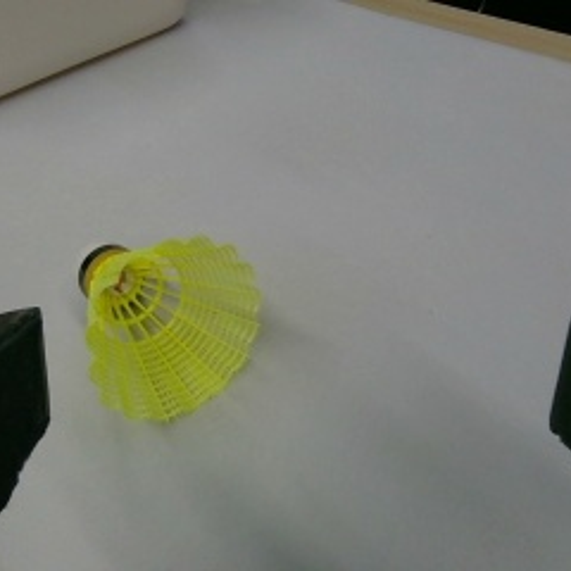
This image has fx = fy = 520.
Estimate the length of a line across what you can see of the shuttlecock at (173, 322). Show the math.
Real size ≈ 6.1 cm
Edge pixels: (170, 242), (177, 415)
Size in the image = sqrt((177 - 170)^2 + (415 - 242)^2) = 173 px
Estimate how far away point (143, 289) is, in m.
0.210
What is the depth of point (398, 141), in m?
0.284
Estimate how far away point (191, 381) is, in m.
0.190
